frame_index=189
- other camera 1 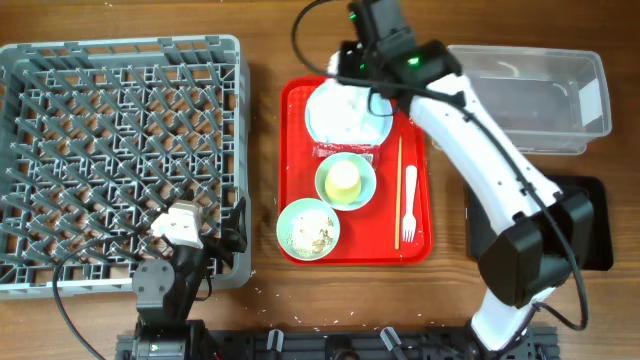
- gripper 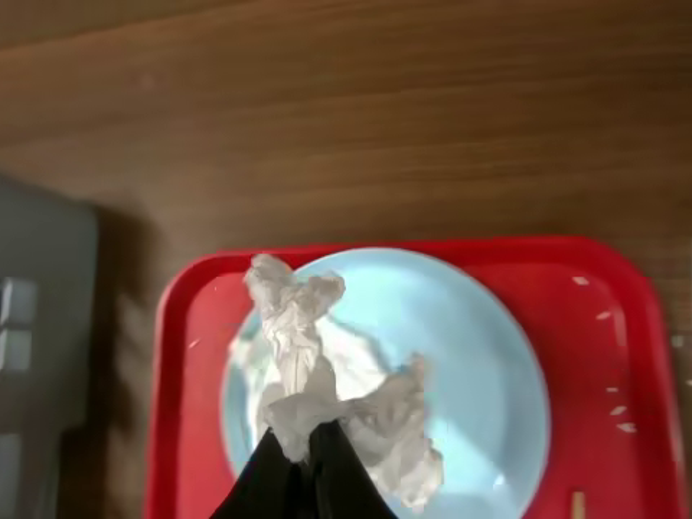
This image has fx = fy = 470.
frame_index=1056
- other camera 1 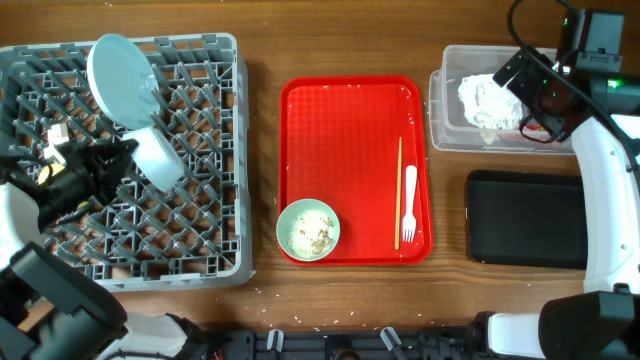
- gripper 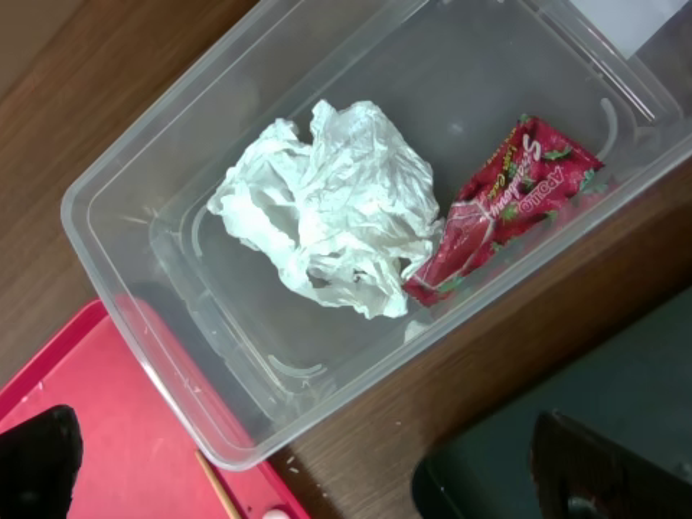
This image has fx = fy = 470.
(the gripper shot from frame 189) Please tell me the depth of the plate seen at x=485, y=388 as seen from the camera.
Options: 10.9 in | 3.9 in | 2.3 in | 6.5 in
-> 10.9 in
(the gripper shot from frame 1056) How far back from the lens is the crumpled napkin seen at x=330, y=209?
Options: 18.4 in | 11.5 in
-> 11.5 in
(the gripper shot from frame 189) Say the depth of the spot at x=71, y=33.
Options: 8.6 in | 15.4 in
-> 15.4 in
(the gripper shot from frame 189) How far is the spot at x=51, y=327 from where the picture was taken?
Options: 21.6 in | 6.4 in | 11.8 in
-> 11.8 in
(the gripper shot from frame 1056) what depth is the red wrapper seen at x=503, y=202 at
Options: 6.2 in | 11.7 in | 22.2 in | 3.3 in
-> 11.7 in
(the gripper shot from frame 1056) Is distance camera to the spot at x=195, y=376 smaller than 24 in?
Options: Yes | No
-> Yes
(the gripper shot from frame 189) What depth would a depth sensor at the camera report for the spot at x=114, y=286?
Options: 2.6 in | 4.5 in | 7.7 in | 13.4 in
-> 13.4 in
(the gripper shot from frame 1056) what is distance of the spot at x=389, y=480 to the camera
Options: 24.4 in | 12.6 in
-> 12.6 in
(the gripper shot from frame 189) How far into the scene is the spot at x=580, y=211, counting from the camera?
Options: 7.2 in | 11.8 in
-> 11.8 in
